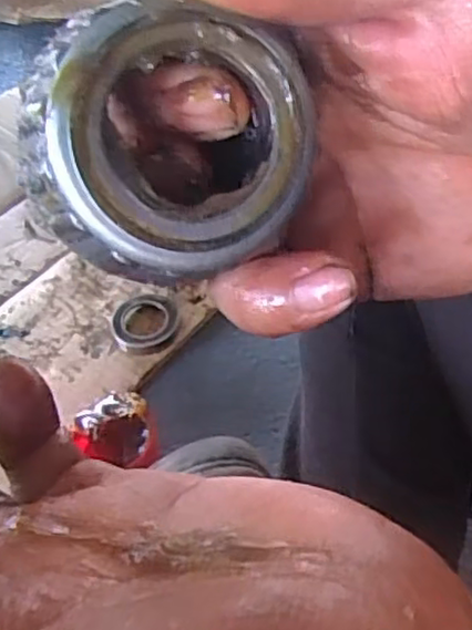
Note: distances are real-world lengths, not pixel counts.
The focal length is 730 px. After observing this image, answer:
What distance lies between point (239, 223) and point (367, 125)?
49mm

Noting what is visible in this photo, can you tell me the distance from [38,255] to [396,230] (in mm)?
659

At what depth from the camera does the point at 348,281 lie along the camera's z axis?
0.140 m

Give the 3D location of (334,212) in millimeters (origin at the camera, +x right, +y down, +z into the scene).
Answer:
(23, -24, 167)

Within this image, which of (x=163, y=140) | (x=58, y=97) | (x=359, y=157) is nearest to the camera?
(x=58, y=97)

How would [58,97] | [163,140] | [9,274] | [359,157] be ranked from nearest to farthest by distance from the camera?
[58,97] < [163,140] < [359,157] < [9,274]

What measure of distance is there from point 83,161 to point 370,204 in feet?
0.249

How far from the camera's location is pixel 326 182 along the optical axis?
16.6 cm

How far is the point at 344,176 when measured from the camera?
0.166 meters

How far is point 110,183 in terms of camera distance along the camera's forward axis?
0.390 ft

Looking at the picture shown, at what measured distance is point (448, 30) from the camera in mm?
126

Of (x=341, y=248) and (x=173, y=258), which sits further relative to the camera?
(x=341, y=248)

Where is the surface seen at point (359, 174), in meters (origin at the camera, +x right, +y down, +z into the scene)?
(0.029, -0.033, 0.166)

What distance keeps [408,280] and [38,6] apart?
3.721ft

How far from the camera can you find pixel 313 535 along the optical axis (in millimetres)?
148

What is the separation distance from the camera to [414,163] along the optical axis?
0.161 meters

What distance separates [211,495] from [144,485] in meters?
0.017

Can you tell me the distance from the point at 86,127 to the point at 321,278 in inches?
2.11

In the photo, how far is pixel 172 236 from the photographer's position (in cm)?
12.4

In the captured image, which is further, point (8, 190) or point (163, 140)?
point (8, 190)

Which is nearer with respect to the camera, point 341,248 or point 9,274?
point 341,248

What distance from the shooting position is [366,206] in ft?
0.551

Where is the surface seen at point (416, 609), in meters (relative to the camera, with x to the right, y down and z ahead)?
(0.031, 0.049, 0.130)
